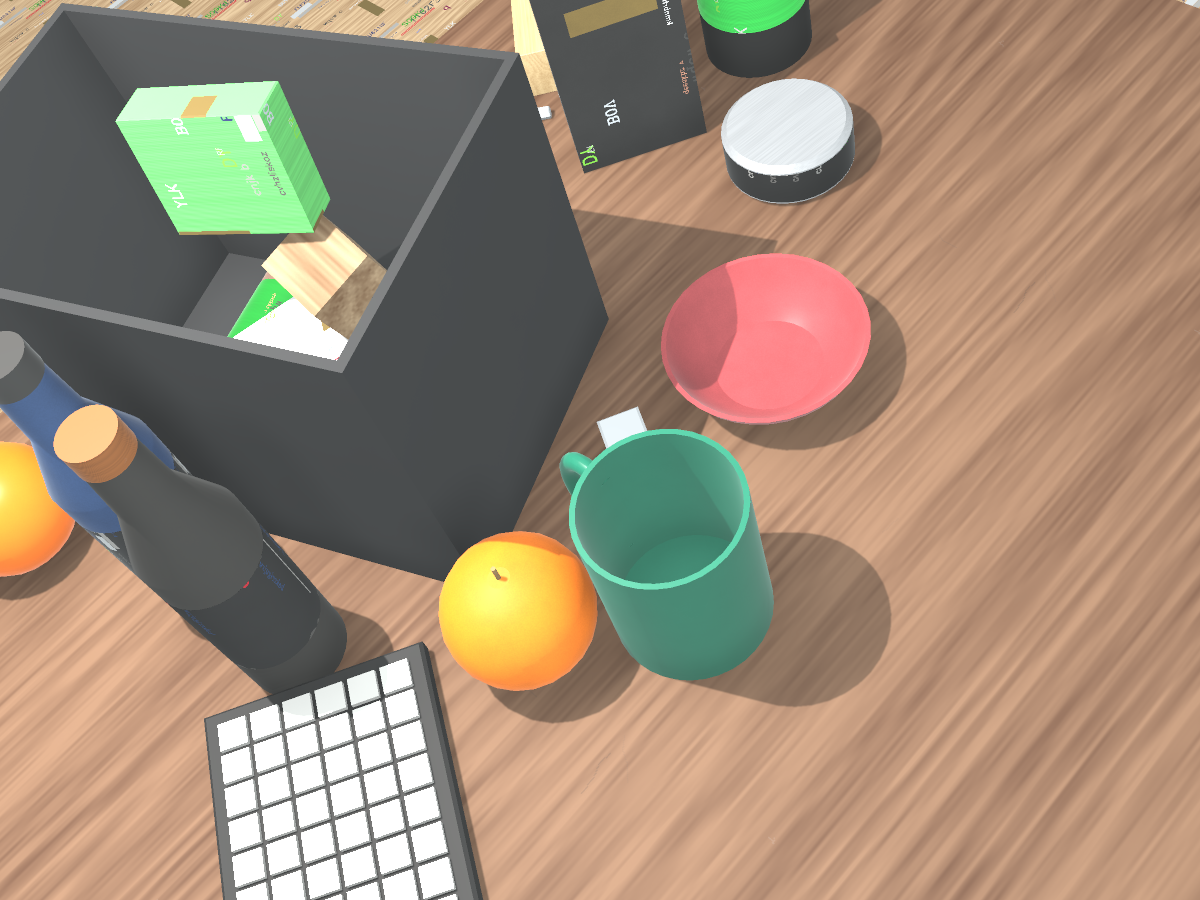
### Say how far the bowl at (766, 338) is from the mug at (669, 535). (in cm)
~14.6 cm.

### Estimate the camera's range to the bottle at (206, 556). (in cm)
~63.0 cm.

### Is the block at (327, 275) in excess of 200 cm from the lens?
Nope.

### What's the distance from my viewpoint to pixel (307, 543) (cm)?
~80.1 cm.

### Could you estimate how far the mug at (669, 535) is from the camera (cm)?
~74.2 cm.

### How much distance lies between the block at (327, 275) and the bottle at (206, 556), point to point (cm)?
~17.4 cm.

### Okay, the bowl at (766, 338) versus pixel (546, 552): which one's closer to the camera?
Pixel (546, 552).

